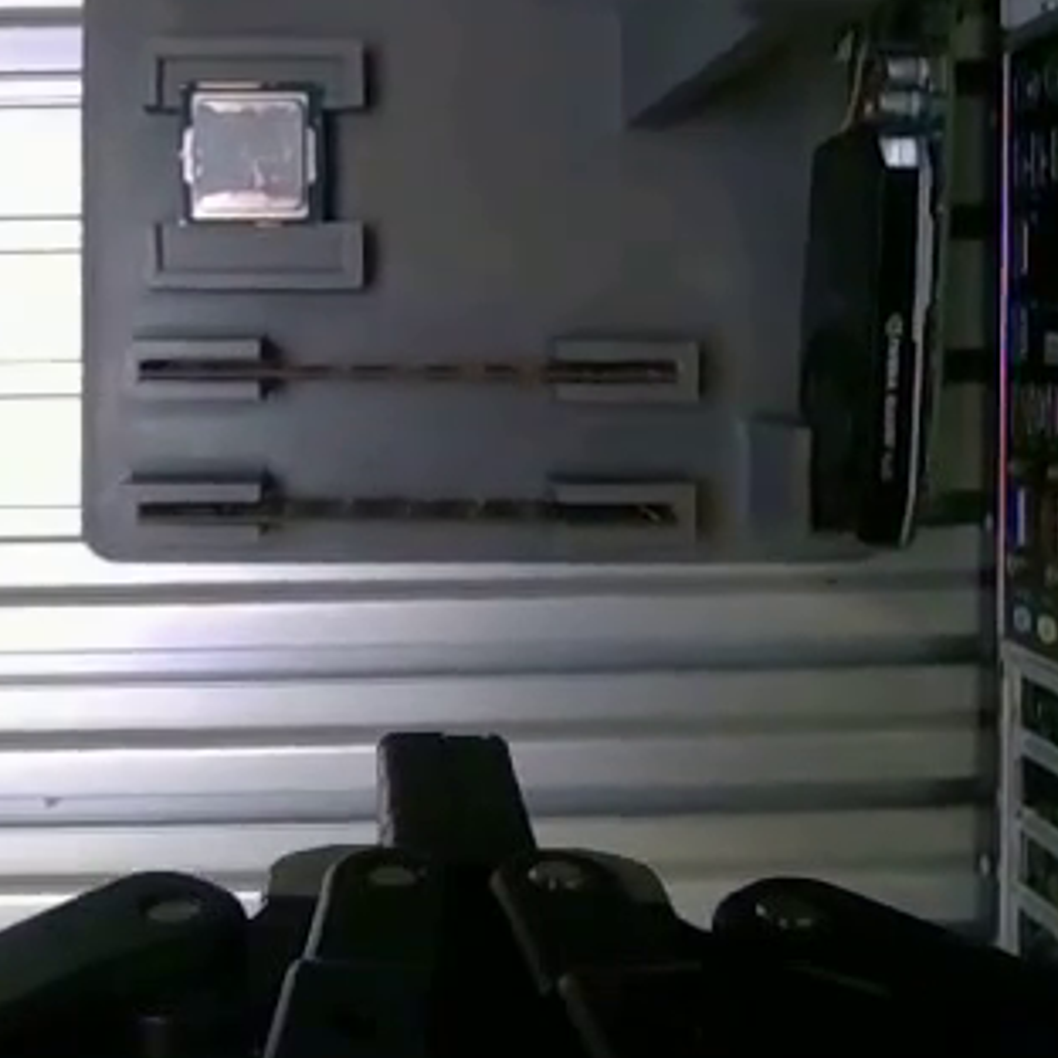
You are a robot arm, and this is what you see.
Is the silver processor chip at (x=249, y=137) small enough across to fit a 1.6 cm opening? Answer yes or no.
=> no
